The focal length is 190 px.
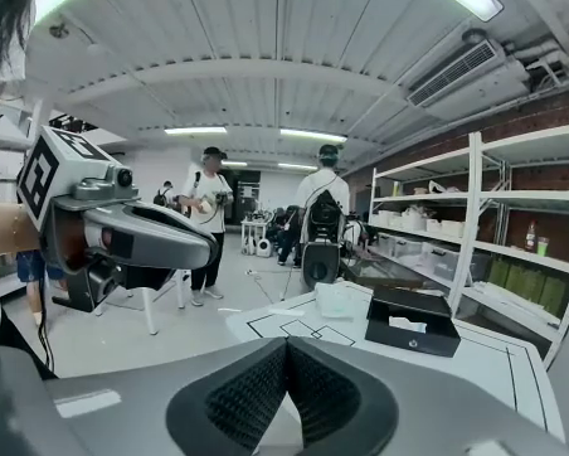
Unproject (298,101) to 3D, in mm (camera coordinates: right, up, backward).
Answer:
(230, 2091, -2842)

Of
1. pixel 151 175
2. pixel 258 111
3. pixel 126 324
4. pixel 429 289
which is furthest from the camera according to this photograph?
pixel 151 175

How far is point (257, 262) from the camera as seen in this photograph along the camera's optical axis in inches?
146.37

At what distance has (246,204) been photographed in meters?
5.489

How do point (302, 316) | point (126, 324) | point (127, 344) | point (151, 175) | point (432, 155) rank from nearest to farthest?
point (302, 316), point (127, 344), point (126, 324), point (432, 155), point (151, 175)

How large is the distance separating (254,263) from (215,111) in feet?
10.032

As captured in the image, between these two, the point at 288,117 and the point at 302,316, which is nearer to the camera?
the point at 302,316

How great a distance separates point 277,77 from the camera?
2020mm

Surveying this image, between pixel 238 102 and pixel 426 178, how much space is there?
3.385 m

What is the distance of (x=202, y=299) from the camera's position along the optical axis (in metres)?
2.046

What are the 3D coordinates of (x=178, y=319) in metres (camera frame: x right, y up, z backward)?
(-1.038, -0.874, -1.596)

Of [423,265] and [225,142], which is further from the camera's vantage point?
[225,142]

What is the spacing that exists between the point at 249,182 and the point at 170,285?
388.5 centimetres

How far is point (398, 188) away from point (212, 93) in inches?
130.38

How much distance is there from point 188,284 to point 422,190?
332.4cm

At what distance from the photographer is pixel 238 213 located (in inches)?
215.58

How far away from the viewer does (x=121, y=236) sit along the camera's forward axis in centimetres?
11.1

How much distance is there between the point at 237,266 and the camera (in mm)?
3374

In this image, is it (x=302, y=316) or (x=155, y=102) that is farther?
(x=155, y=102)

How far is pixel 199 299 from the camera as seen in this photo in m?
2.016

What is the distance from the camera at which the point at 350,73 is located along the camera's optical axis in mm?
1968

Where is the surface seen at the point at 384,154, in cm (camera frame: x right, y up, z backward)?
(223.6, 168.1, -387.0)

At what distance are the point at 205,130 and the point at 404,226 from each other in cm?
370.7
